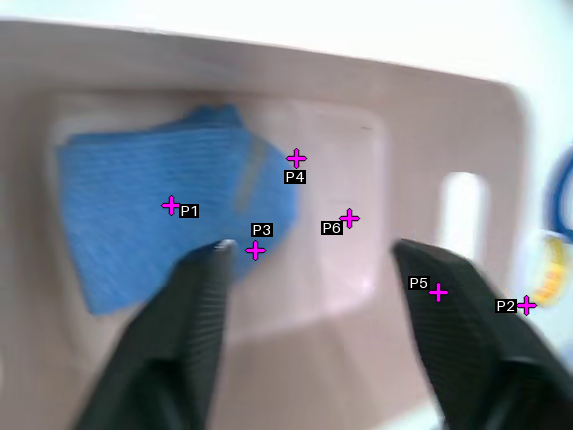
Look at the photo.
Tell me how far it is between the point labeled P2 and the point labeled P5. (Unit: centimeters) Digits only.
40.1
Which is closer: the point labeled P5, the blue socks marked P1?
point labeled P5
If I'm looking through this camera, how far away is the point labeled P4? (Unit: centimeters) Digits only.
21.2
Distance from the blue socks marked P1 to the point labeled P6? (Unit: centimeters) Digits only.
12.5
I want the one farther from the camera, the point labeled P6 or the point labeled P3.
point labeled P6
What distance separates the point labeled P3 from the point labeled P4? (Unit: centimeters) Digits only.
6.1
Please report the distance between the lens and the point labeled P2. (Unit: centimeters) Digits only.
38.8
